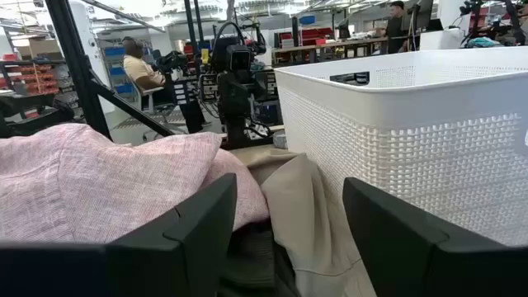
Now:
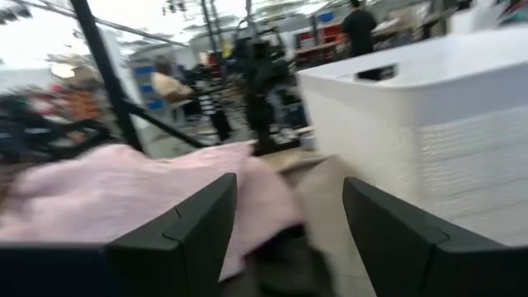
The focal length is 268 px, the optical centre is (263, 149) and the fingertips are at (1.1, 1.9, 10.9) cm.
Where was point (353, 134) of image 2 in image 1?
[324, 134]
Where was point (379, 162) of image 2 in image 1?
[346, 163]
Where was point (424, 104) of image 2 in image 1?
[393, 109]
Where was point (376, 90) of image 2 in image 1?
[350, 91]
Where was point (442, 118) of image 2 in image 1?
[409, 124]
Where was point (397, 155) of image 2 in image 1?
[363, 157]
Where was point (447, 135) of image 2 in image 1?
[411, 141]
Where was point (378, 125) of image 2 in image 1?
[348, 127]
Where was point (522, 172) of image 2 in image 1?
[471, 180]
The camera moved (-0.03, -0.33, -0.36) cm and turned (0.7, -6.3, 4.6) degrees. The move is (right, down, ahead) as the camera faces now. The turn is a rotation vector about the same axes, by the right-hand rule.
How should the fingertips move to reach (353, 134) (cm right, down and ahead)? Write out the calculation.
Match in image 1: (324, 134)
Lens distortion: small
Without the rotation = (324, 134) rotated by (-0.7, 6.3, -4.6) degrees = (354, 131)
Parallax in y = 131 - 134 = -3 px, too small to triangulate
Depth by eye ≈ 23.6 cm
Right of the camera = (x - centre x) × depth / focal length = (353 - 263) × 23.6 / 268 = 7.9 cm
Down from the camera = (y - centre y) × depth / focal length = (134 - 149) × 23.6 / 268 = -1.3 cm
Offset = (right, down, depth) - fingertips = (7.9, -1.3, 23.6) - (1.1, 1.9, 10.9) = (6.8, -3.2, 12.7) cm
Is that point where the fingertips would close? no
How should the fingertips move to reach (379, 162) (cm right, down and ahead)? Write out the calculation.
Match in image 1: (346, 163)
Lens distortion: small
Without the rotation = (346, 163) rotated by (-0.7, 6.3, -4.6) degrees = (381, 159)
Parallax in y = 159 - 162 = -3 px, too small to triangulate
Depth by eye ≈ 20.5 cm
Right of the camera = (x - centre x) × depth / focal length = (379 - 263) × 20.5 / 268 = 8.9 cm
Down from the camera = (y - centre y) × depth / focal length = (162 - 149) × 20.5 / 268 = 1.0 cm
Offset = (right, down, depth) - fingertips = (8.9, 1.0, 20.5) - (1.1, 1.9, 10.9) = (7.8, -0.9, 9.6) cm
Is that point where the fingertips would close? no
